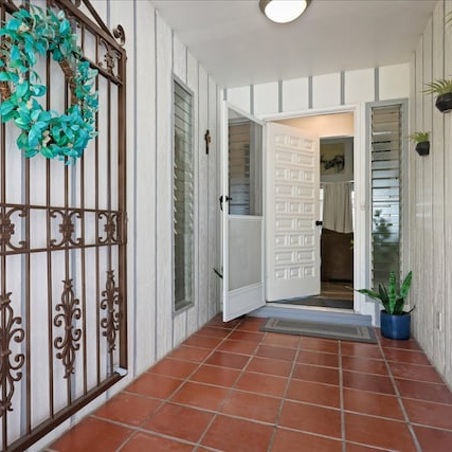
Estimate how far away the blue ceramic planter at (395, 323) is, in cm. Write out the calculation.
Edge pixels: (380, 325), (410, 325)
Physical span ≈ 25.9 cm
Apparent span = 410 - 380 = 30 px
Focal length ≈ 360 px
Distance from the camera = focal length · physical span / apparent span = 360 · 25.9 / 30 = 310.8 cm
